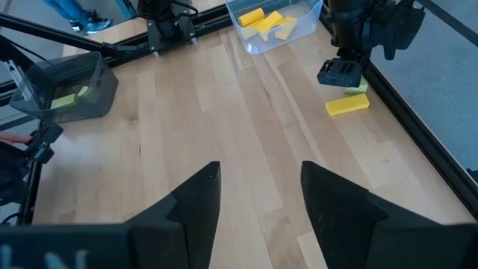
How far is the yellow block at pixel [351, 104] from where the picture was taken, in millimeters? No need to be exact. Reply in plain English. 449 millimeters from the camera.
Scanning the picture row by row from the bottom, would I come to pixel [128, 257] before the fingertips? Yes.
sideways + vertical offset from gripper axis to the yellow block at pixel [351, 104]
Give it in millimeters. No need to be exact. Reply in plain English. Move the gripper 201 millimeters to the right and 51 millimeters down.
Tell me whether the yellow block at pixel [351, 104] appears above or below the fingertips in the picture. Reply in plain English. The yellow block at pixel [351, 104] appears above the fingertips in the picture.
